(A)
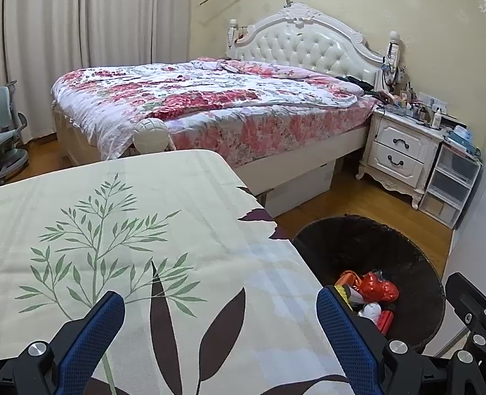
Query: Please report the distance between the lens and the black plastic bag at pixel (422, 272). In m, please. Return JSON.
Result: {"answer_m": 0.39}
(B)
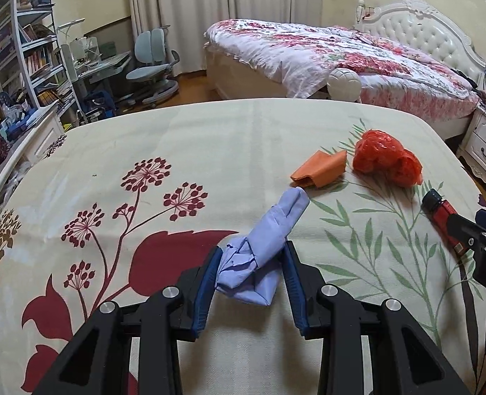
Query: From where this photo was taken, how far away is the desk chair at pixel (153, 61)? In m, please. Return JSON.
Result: {"answer_m": 1.91}
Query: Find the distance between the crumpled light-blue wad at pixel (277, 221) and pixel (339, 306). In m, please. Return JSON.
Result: {"answer_m": 0.06}
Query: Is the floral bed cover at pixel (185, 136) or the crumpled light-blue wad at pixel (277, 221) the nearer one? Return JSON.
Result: {"answer": "crumpled light-blue wad"}
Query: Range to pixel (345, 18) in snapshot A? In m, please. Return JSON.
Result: {"answer_m": 1.92}
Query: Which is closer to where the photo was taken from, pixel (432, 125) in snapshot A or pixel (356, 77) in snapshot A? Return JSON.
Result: {"answer": "pixel (432, 125) in snapshot A"}
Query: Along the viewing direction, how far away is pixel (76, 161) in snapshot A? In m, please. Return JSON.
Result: {"answer_m": 1.67}
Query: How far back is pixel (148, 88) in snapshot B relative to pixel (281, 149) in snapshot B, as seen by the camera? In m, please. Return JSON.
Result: {"answer_m": 1.89}
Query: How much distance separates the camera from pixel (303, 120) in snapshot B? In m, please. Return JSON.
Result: {"answer_m": 0.27}
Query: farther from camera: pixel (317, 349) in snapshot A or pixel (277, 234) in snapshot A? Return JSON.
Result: {"answer": "pixel (277, 234) in snapshot A"}
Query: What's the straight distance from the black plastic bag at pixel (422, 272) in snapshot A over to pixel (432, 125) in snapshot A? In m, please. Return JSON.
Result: {"answer_m": 1.74}
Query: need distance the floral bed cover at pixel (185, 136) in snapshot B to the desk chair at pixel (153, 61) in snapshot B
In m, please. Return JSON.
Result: {"answer_m": 2.36}
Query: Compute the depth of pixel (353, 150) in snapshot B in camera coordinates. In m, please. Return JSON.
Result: {"answer_m": 0.23}
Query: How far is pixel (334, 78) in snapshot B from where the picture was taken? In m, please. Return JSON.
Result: {"answer_m": 0.47}
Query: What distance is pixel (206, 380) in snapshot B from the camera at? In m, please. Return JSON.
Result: {"answer_m": 0.09}
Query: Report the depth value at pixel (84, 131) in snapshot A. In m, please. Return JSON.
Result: {"answer_m": 0.83}
